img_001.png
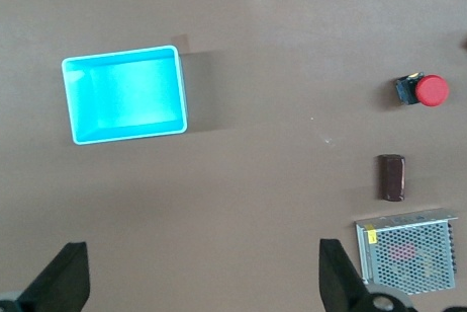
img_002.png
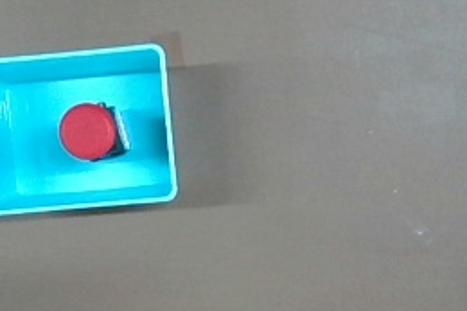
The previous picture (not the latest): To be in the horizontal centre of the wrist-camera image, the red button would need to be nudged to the left.
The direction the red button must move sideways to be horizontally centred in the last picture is right.
